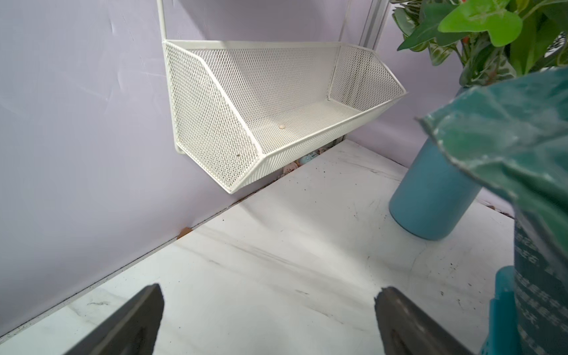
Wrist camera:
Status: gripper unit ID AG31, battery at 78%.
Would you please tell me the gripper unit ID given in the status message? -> AG31
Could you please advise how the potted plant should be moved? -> Hold the pot, keep upright
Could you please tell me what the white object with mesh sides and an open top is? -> A mesh basket
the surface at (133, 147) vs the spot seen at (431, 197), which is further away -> The spot seen at (431, 197)
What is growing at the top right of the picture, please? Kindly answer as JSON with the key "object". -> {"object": "leafy green plant"}
